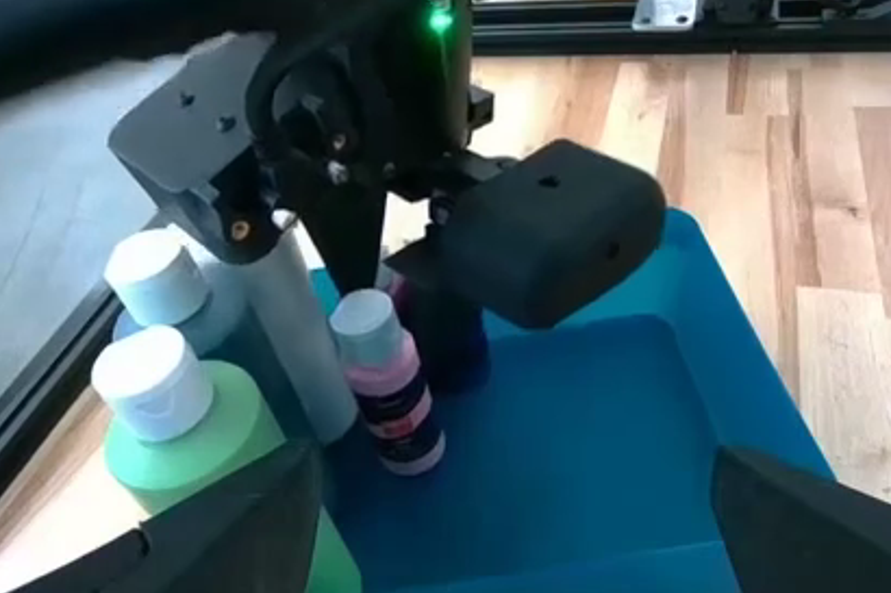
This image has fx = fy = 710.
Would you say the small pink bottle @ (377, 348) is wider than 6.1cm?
no
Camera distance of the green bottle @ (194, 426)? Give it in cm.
20cm
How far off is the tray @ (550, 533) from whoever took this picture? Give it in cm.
32cm
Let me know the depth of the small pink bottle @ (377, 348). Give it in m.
0.29m
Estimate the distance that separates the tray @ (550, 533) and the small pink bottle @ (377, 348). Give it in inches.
5in
